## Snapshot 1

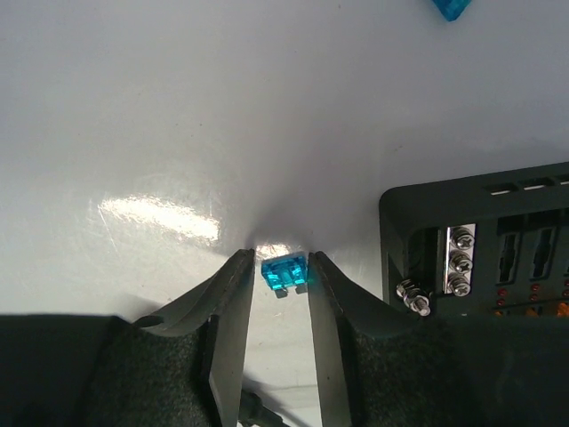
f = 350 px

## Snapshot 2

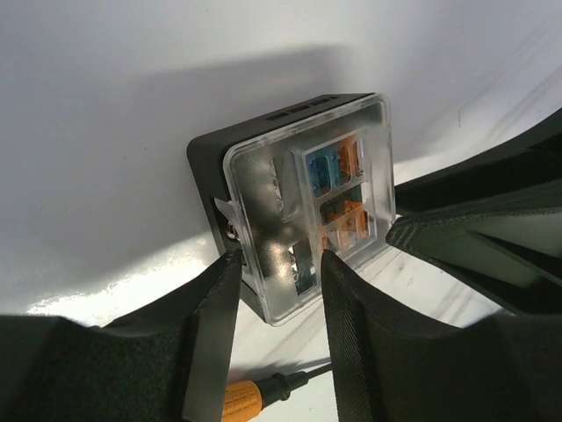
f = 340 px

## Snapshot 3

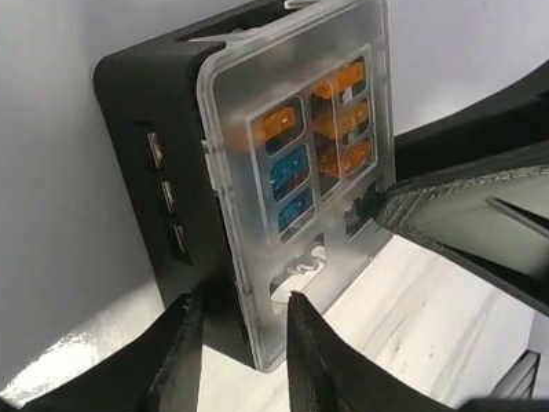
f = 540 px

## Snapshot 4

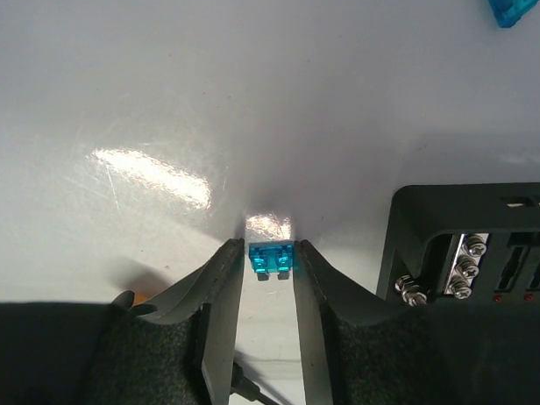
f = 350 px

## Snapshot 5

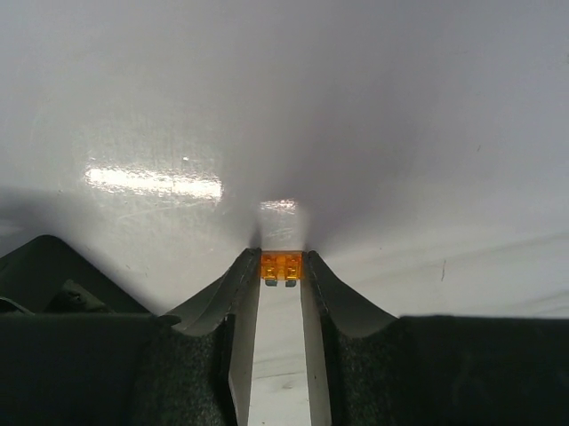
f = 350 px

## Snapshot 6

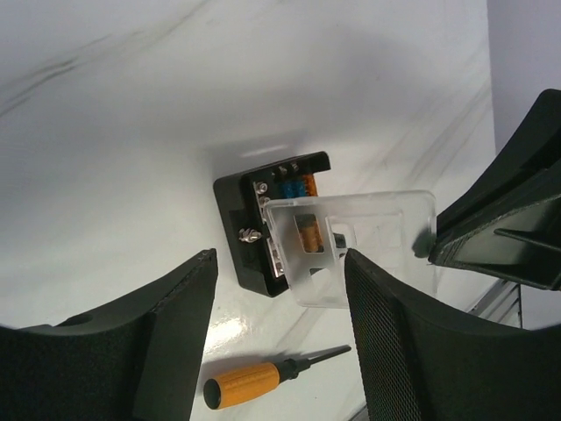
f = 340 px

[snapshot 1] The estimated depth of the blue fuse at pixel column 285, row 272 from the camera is 14.6 cm.
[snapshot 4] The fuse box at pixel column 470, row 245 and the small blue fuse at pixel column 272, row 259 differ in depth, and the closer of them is the fuse box.
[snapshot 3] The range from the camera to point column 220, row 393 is 19.0 cm.
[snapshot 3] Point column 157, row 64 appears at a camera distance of 11.4 cm.
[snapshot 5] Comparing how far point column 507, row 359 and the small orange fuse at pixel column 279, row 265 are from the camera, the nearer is point column 507, row 359.
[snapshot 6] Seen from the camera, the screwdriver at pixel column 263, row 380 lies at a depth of 24.5 cm.
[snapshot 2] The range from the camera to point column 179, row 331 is 6.5 cm.
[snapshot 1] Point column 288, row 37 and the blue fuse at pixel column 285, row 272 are 8.8 cm apart.
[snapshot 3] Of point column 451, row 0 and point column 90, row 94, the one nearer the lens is point column 90, row 94.
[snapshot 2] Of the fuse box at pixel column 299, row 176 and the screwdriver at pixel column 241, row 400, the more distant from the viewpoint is the screwdriver.
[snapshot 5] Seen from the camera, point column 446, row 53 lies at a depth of 10.3 cm.
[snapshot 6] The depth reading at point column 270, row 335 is 27.3 cm.
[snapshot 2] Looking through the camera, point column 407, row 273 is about 27.8 cm away.
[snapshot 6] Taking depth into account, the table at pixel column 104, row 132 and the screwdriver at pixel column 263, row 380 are 19.5 cm apart.
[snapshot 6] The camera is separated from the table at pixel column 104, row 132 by 19.3 cm.
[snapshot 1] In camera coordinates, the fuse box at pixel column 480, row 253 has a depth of 12.3 cm.
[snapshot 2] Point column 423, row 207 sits 18.9 cm from the camera.
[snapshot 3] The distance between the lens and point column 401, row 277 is 30.5 cm.
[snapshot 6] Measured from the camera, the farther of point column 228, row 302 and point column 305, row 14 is point column 305, row 14.
